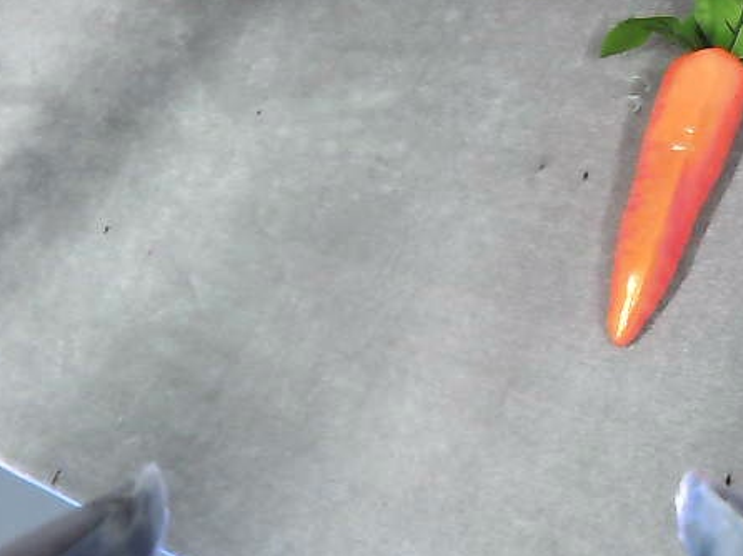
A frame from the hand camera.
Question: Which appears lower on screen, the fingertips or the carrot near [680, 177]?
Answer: The fingertips

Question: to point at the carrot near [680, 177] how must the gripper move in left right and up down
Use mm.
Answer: 111 millimeters to the right; 23 millimeters up

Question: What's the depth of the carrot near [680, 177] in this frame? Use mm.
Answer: Approx. 331 millimeters

